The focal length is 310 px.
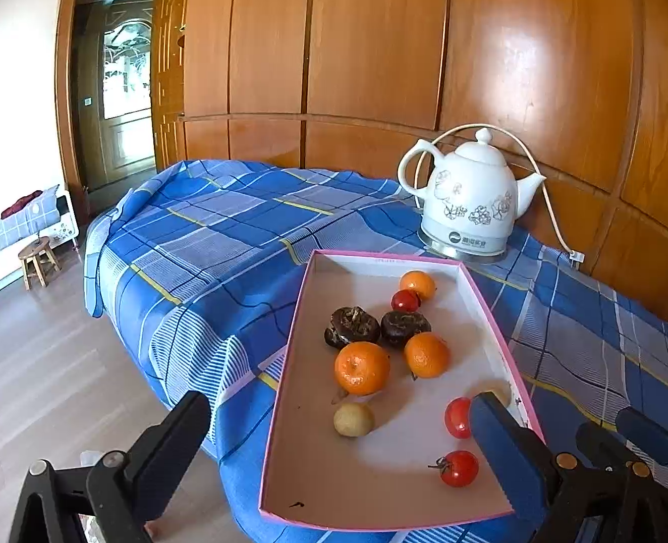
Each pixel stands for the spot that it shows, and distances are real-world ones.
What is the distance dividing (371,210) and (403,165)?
9.7cm

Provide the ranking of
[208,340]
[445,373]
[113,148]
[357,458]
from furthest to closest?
[113,148]
[208,340]
[445,373]
[357,458]

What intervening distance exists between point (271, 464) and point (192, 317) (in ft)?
0.582

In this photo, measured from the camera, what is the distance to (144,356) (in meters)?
0.308

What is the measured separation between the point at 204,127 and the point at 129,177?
3151 millimetres

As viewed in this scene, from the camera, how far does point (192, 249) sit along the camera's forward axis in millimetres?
435

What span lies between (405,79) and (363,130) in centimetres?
16.9

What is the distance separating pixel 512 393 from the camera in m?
0.207

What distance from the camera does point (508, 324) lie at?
311mm

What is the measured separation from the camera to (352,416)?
0.617 feet

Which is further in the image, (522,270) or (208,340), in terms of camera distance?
(522,270)

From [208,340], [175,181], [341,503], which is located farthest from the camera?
[175,181]

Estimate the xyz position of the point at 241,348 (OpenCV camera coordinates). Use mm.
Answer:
(-76, 63, 242)

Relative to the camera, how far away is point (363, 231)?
487mm

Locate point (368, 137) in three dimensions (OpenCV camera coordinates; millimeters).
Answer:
(80, -324, 696)

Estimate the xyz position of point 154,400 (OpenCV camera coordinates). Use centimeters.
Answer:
(-54.5, 37.3, 76.2)

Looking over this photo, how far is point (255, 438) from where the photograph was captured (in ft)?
0.657

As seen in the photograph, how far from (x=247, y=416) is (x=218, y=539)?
0.610m

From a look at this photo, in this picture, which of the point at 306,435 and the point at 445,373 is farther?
the point at 445,373

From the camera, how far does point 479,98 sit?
0.493m

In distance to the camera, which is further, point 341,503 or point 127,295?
point 127,295

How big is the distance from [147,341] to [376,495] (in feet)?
0.952

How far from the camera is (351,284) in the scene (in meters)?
0.362
